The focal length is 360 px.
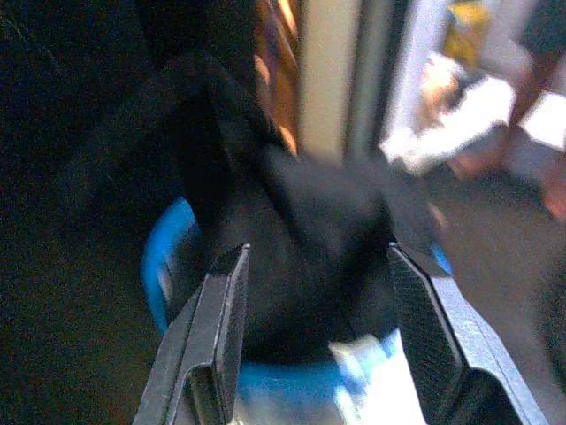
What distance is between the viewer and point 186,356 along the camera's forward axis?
0.230ft

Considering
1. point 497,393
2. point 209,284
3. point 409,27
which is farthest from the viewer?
point 409,27

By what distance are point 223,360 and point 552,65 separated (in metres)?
1.297

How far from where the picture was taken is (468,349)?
69 mm

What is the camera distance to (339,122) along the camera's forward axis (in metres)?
1.056

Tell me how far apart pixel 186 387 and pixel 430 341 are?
2.12 inches

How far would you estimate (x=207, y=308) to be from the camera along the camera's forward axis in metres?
0.081

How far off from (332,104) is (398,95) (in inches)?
8.55

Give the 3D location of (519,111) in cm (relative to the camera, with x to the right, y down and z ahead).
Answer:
(74.7, -31.0, 112.2)

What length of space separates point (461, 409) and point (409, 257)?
0.124 feet

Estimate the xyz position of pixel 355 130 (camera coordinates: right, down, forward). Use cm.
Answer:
(21.7, -23.8, 108.2)

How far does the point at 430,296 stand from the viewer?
82 mm

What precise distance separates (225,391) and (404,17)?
107.9cm

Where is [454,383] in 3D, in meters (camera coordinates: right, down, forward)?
(0.034, 0.035, 0.070)

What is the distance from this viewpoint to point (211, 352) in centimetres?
7.0

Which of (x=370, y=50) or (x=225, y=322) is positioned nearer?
(x=225, y=322)

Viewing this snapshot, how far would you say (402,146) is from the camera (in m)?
1.258

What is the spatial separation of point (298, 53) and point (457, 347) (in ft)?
3.791

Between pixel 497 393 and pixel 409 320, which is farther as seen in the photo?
pixel 409 320

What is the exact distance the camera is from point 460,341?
7.1 cm

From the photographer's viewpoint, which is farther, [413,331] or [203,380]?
[413,331]

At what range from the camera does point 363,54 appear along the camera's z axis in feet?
3.123

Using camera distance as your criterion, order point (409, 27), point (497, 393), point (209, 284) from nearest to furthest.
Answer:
point (497, 393) < point (209, 284) < point (409, 27)
